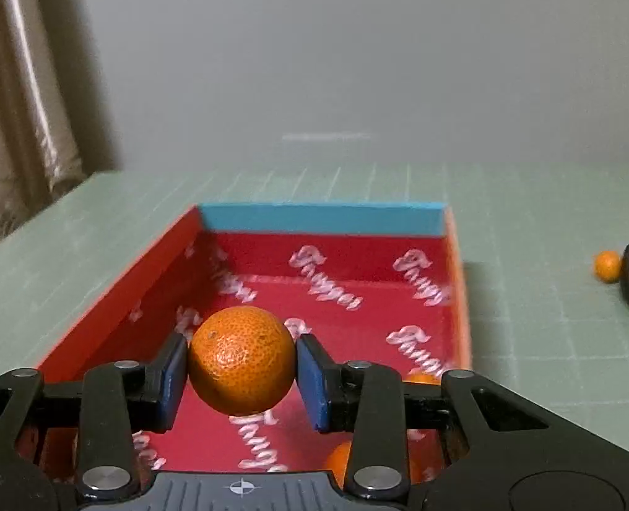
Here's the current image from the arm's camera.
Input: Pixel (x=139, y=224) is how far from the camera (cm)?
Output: 42.6 centimetres
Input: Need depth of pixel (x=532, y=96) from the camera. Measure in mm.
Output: 461 millimetres
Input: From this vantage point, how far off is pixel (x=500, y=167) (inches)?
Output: 18.3 inches
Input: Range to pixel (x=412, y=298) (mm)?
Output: 285 millimetres
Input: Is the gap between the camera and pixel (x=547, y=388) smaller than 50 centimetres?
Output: Yes
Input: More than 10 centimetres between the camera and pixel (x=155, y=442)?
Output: Yes
